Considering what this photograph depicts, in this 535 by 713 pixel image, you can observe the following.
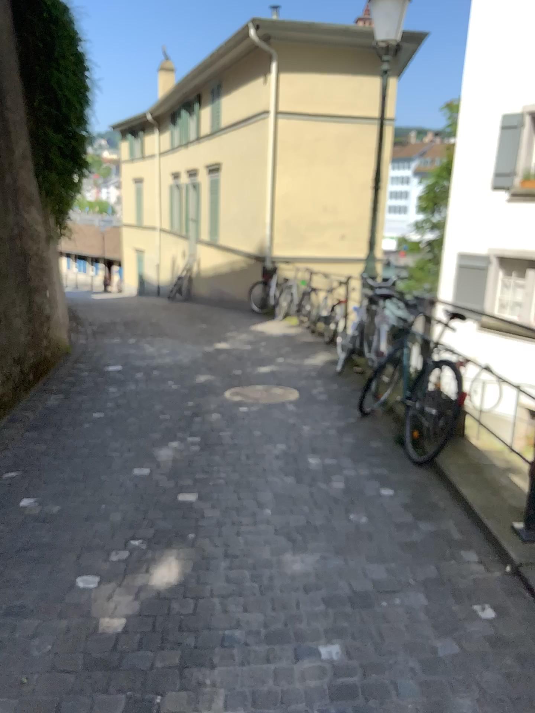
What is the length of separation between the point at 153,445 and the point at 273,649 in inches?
91.1

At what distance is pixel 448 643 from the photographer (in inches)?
83.3

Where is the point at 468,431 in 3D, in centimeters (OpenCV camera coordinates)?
(141, 55, 426)

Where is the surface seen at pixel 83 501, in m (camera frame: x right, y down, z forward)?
(-1.01, 0.81, 3.31)

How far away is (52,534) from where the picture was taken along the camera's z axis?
9.61 feet

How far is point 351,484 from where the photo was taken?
11.6ft

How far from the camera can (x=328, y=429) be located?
15.2ft

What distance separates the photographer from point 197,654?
2072mm

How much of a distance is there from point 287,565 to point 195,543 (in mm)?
474

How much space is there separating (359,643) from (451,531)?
1.00 metres

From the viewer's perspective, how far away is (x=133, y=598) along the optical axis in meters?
2.39

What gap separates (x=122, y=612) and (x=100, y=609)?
9 cm

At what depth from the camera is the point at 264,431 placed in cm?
455

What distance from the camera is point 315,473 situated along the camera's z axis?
372 cm

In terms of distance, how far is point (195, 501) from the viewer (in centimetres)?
331

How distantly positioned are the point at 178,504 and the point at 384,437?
1.79 metres

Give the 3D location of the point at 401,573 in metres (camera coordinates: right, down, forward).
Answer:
(0.56, 0.93, 2.56)
